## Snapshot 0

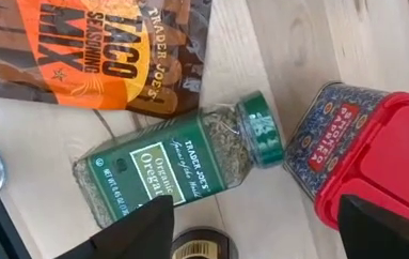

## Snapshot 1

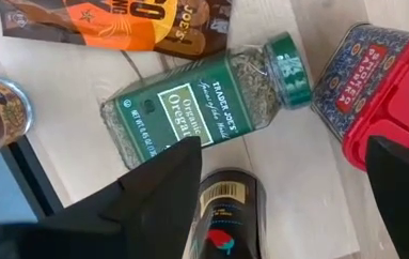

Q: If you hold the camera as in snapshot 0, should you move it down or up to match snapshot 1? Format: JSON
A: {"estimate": "down"}
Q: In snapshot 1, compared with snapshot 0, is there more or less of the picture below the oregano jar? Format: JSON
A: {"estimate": "more"}
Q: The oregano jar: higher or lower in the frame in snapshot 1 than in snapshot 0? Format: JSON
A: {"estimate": "higher"}
